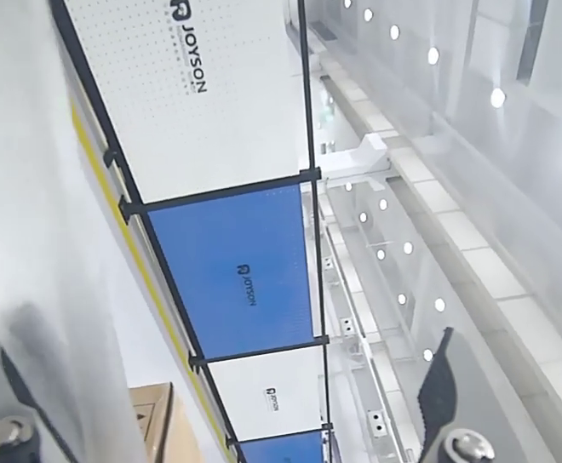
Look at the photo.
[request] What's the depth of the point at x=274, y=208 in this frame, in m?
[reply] 2.54 meters
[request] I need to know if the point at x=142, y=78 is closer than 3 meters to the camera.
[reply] Yes
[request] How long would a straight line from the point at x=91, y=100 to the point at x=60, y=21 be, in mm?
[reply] 346 millimeters
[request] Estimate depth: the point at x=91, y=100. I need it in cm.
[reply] 209 centimeters
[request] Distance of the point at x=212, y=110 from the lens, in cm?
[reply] 220 centimeters
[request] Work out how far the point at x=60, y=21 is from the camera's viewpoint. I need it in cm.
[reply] 189 centimeters
